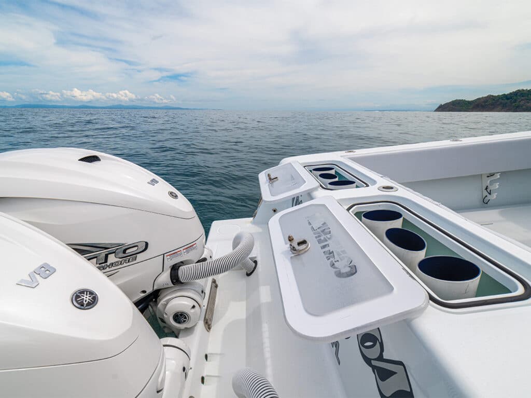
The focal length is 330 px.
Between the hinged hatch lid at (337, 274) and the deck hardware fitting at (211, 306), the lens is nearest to the hinged hatch lid.
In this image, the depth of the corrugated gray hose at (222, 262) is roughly 137.7 centimeters.
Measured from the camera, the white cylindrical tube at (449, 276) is 98.6 centimeters away.
